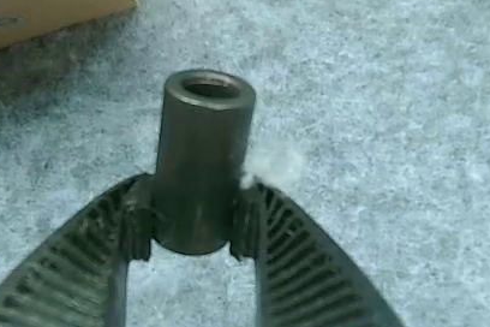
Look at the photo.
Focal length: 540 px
Can u tell how long the upright sleeve at <204, 159> is
No need to be exact.
42 millimetres.
How far should the jaws open to grab the upright sleeve at <204, 159>? No need to be exact.
19 millimetres.
Depth reading at the upright sleeve at <204, 159>? No need to be exact.
111 millimetres.
